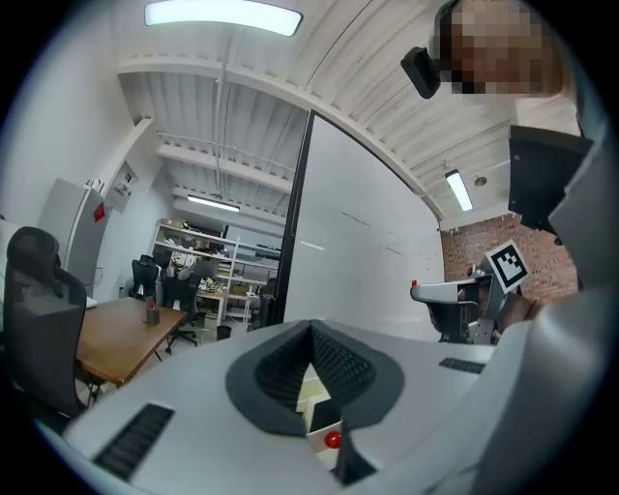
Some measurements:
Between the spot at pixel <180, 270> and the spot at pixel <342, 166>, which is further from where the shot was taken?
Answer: The spot at pixel <180, 270> is deeper.
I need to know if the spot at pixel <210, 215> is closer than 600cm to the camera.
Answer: Yes
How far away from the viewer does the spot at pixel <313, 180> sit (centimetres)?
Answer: It's about 37.0cm away.
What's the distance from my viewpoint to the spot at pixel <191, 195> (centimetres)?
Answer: Roughly 281.2cm.
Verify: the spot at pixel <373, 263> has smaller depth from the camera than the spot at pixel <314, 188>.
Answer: No
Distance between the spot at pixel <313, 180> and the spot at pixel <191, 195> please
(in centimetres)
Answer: That's roughly 388.5cm.
